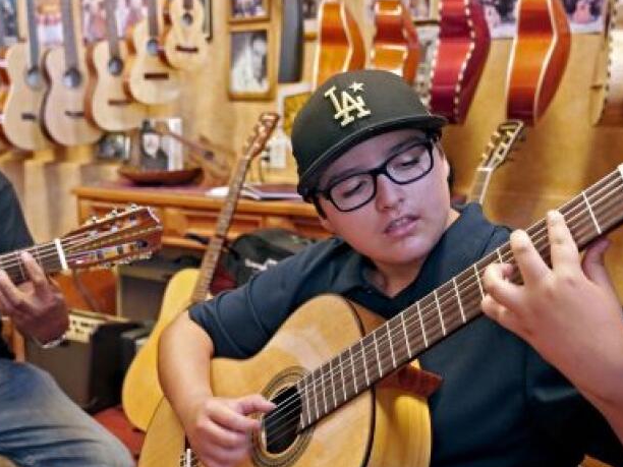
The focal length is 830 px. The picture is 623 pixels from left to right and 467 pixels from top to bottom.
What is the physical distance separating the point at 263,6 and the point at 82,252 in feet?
7.14

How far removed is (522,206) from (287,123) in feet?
3.26

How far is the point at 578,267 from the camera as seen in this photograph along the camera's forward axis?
2.89ft

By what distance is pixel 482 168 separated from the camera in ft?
8.40

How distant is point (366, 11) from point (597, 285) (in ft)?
8.48

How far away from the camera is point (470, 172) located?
3.16 metres

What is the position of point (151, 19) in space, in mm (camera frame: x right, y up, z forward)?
(-701, 927, 3669)

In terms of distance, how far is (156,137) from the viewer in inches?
149

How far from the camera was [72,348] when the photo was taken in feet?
10.6

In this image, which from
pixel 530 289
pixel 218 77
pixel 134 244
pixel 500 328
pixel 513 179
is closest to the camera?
pixel 530 289

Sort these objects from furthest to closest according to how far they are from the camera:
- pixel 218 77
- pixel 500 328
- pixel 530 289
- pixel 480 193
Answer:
pixel 218 77 → pixel 480 193 → pixel 500 328 → pixel 530 289

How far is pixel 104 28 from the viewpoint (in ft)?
13.3

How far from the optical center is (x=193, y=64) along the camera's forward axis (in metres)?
3.63

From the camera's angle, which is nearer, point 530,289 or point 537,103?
point 530,289

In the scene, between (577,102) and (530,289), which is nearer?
(530,289)

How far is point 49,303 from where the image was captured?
5.76ft

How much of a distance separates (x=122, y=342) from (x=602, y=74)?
194 centimetres

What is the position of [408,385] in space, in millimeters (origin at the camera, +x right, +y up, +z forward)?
(129, -202, 1109)

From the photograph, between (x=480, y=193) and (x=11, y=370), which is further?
(x=480, y=193)

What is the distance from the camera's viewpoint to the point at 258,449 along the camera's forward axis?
4.19ft

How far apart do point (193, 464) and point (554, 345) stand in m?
0.71

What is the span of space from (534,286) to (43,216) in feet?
12.9

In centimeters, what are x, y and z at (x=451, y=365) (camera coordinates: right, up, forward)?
(19, -18, 115)
